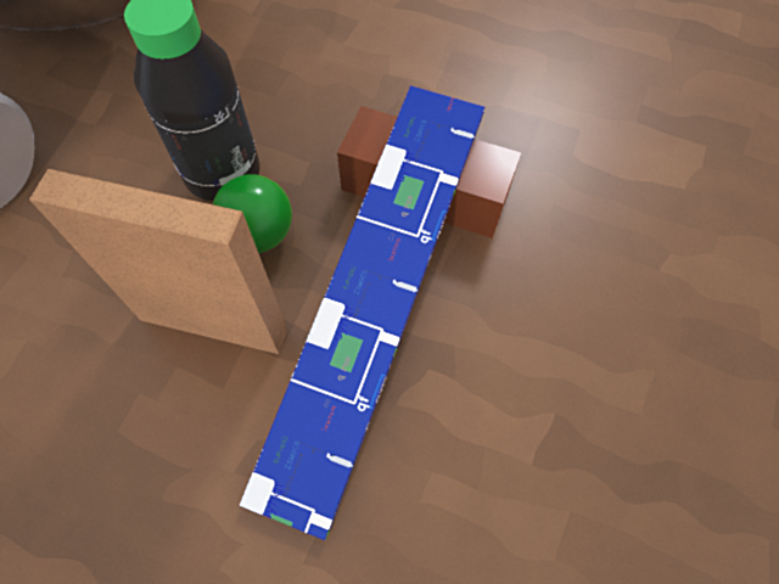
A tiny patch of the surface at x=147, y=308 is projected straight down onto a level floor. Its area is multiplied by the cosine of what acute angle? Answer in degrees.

~90°

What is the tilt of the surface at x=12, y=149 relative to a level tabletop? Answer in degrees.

~90°

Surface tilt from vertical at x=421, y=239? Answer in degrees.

~79°

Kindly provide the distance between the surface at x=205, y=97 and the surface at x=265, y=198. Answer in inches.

~2 inches

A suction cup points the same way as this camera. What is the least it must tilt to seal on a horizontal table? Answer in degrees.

~26°

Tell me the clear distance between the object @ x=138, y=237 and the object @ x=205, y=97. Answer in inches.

~3 inches

